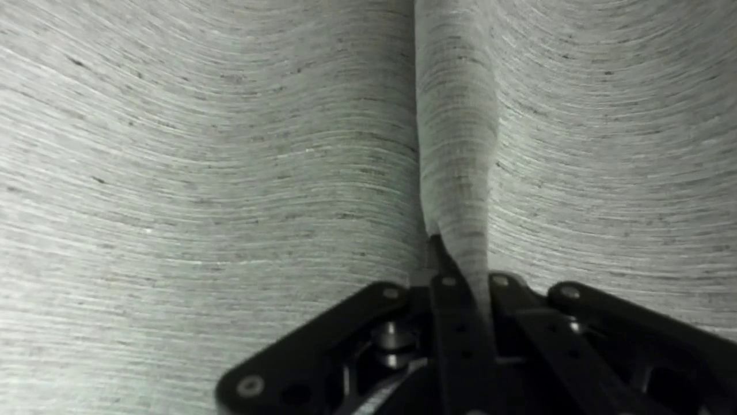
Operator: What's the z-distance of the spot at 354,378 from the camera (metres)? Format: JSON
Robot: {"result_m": 0.110}
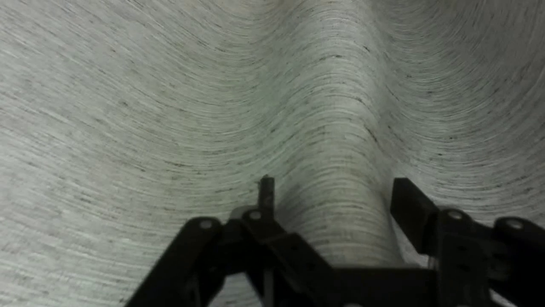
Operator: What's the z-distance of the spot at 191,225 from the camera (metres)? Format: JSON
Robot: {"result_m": 0.114}
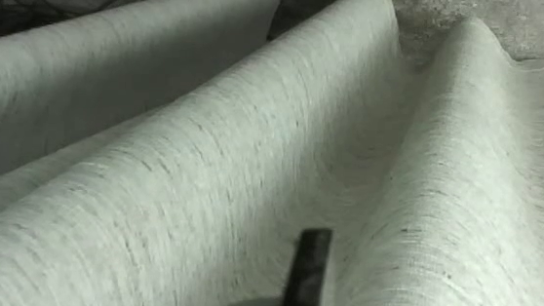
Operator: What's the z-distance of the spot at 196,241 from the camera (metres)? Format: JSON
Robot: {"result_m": 0.475}
